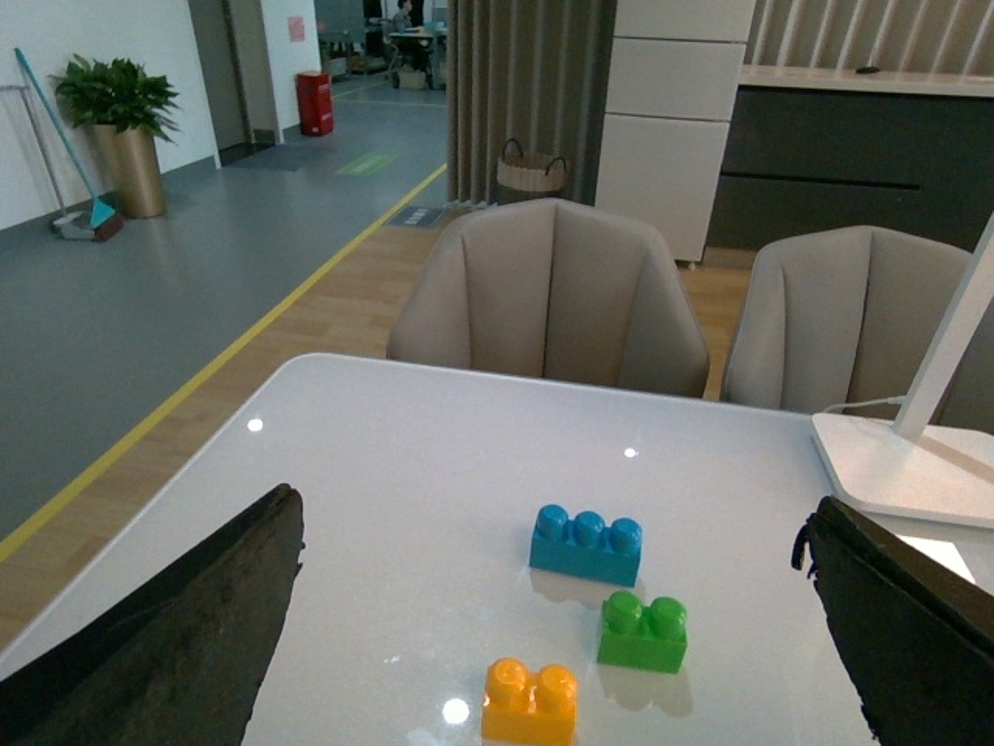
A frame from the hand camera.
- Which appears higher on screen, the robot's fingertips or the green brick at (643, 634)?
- The robot's fingertips are higher in the photo.
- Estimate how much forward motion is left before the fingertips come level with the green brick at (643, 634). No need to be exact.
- 22 centimetres forward.
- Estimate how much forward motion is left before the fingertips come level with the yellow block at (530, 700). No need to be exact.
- 16 centimetres forward.
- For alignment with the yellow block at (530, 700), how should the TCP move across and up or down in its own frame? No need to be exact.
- 1 centimetre right / 31 centimetres down.
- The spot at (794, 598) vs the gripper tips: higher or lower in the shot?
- In the shot, the spot at (794, 598) appears lower than the gripper tips.
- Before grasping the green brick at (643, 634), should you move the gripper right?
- Yes
